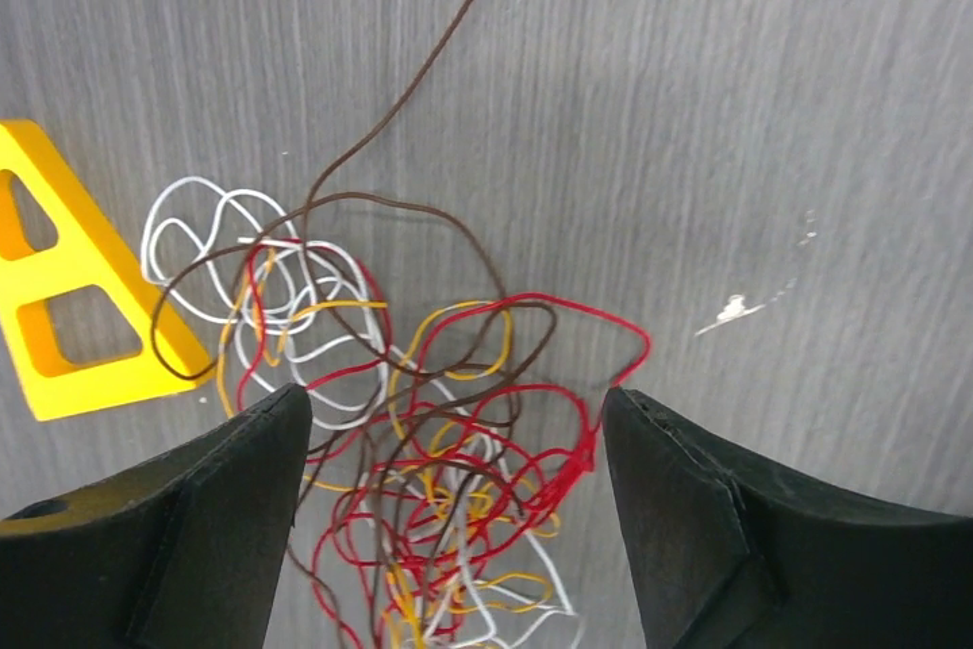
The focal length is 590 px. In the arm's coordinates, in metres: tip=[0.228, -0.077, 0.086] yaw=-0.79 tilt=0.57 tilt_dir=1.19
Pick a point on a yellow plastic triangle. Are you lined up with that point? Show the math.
Yellow plastic triangle: at (6, 149)
Going straight down, the gripper lands at: (518, 306)
Gap right in the image ≈ -0.200 m
Gap up in the image ≈ 0.056 m
Image right, in the arm's axes = (cos(yaw), sin(yaw)) = (cos(-0.79), sin(-0.79)) = (0.704, -0.710)
Image up, in the arm's axes = (-sin(yaw), cos(yaw)) = (0.710, 0.704)
Move = gap right × image right + gap up × image up = -0.200 × (0.704, -0.710) + 0.056 × (0.710, 0.704) = (-0.101, 0.181) m
Goal = tip + move = (0.228, -0.077) + (-0.101, 0.181) = (0.127, 0.104) m
Distance to move = √((-0.101)² + 0.181²) = 0.207 m
Lined up (within 0.02 m)? 0.207 ≥ 0.02, so no
